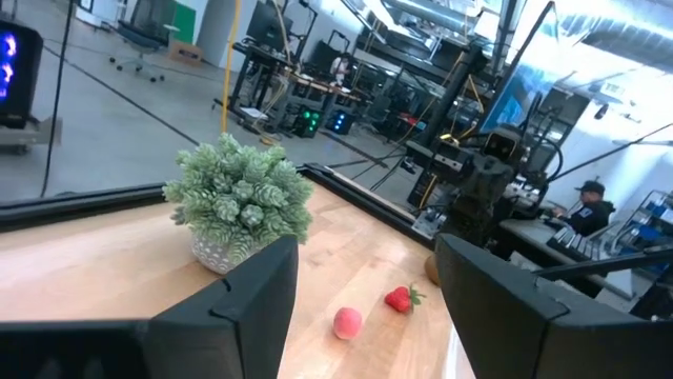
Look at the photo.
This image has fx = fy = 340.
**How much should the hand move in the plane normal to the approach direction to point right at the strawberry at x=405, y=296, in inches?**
right 3.1 inches, down 9.2 inches

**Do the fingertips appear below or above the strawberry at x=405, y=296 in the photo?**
above

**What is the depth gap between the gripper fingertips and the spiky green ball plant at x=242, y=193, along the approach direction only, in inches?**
approx. 7.8 inches

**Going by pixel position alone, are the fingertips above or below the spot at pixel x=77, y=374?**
above

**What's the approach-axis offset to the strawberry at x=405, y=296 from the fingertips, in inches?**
approx. 11.4 inches

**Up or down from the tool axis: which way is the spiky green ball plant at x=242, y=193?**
down

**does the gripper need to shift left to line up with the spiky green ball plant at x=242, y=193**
yes

